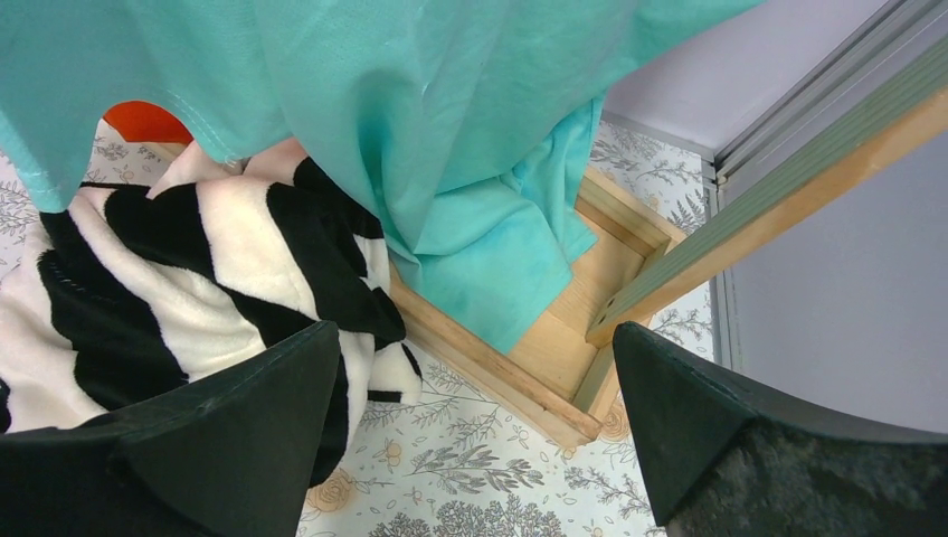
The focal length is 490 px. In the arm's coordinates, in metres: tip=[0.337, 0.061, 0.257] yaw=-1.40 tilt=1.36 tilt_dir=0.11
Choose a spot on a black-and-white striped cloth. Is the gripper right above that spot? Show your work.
Black-and-white striped cloth: at (182, 271)
Spot straight below the gripper: (390, 445)
Gap right in the picture ≈ -0.142 m
Gap up in the picture ≈ 0.082 m
Picture right, in the arm's axes = (cos(yaw), sin(yaw)) = (cos(-1.40), sin(-1.40)) = (0.170, -0.985)
Picture up, in the arm's axes = (-sin(yaw), cos(yaw)) = (0.985, 0.170)
Move = gap right × picture right + gap up × picture up = -0.142 × (0.170, -0.985) + 0.082 × (0.985, 0.170) = (0.057, 0.154) m
Goal = tip + move = (0.337, 0.061) + (0.057, 0.154) = (0.394, 0.215) m
Length of the move = √(0.057² + 0.154²) = 0.164 m
Lined up (within 0.02 m)? 0.164 ≥ 0.02, so no
